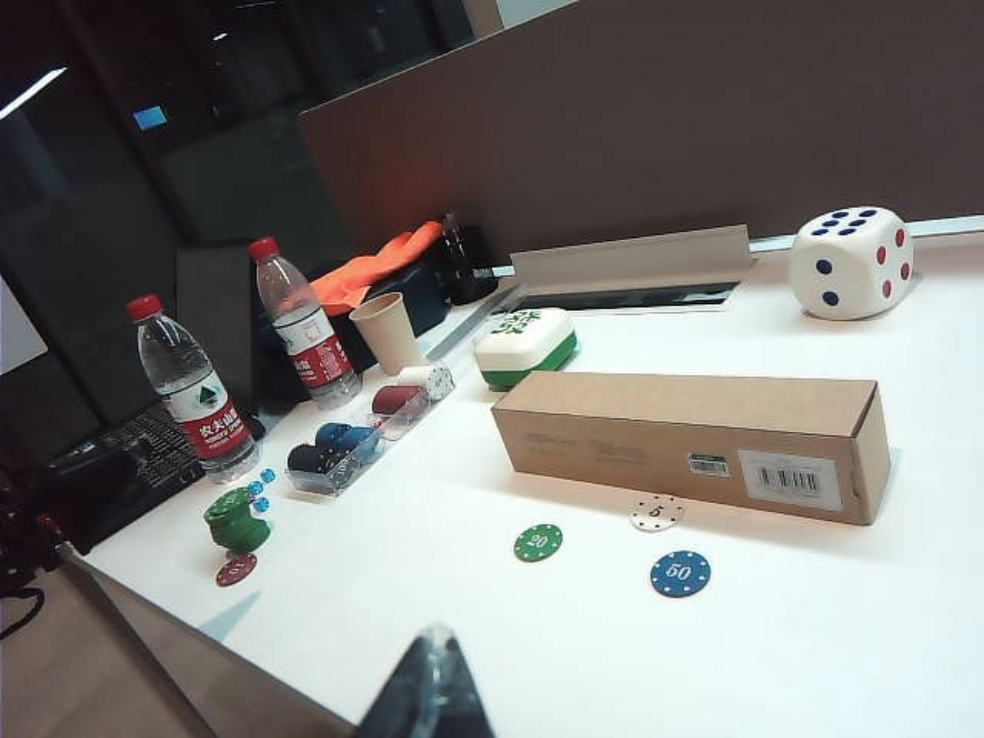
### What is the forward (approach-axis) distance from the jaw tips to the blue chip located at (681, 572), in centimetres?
Around 25.4 centimetres

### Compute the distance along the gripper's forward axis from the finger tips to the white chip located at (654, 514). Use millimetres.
Around 318 millimetres

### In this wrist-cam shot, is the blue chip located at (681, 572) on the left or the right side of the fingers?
Right

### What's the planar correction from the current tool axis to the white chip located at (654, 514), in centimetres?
11.4 centimetres to the right and 27.5 centimetres down

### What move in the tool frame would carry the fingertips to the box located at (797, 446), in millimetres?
186 millimetres to the right, 187 millimetres down and 286 millimetres forward

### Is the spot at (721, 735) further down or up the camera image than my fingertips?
Down

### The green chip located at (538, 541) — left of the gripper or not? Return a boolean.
False

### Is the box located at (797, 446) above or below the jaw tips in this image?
Above

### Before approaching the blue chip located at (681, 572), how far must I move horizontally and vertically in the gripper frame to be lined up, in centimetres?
11.9 centimetres to the right and 26.5 centimetres down

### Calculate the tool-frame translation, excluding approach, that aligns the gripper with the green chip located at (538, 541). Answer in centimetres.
3.1 centimetres to the right and 30.5 centimetres down

